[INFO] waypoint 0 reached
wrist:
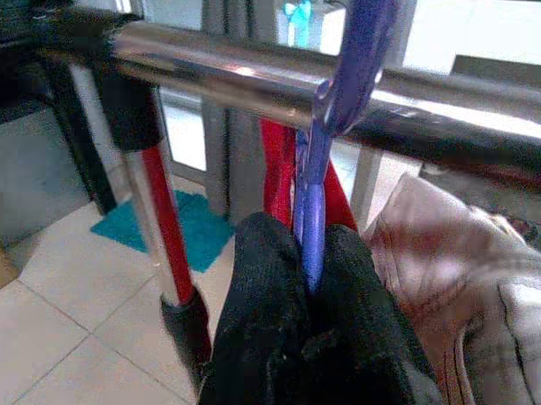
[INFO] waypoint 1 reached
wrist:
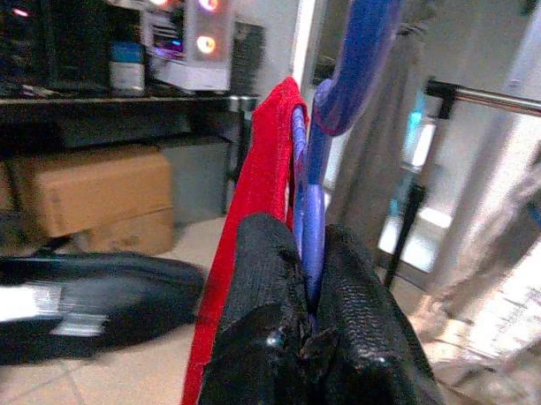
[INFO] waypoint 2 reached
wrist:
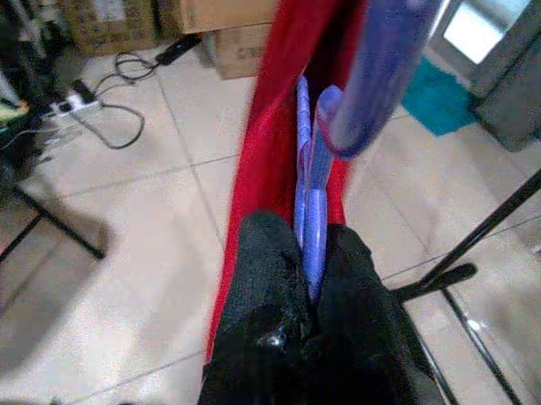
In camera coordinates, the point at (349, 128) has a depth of 6.3cm.
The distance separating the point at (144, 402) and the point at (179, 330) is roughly 15.3cm.
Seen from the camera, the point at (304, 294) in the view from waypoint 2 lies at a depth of 6.7cm.
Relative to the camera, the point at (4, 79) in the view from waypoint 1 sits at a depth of 101.0cm.
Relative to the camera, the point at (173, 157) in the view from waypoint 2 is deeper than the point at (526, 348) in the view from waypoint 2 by 21.7cm.
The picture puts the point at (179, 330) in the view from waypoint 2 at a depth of 81.9cm.
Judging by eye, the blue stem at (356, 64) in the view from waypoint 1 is 5.9cm from the camera.
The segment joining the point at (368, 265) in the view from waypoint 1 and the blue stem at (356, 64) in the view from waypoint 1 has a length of 4.0cm.
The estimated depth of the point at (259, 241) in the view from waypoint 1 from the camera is 7.5cm.
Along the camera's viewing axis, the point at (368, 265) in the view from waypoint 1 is 7.4cm out.
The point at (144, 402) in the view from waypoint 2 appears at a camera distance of 73.8cm.
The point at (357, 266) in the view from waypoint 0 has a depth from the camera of 7.1cm.
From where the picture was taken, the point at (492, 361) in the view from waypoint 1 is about 41.9cm away.
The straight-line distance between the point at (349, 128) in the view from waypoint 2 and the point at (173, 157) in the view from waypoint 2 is 107.8cm.
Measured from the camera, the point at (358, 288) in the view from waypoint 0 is 6.6cm away.
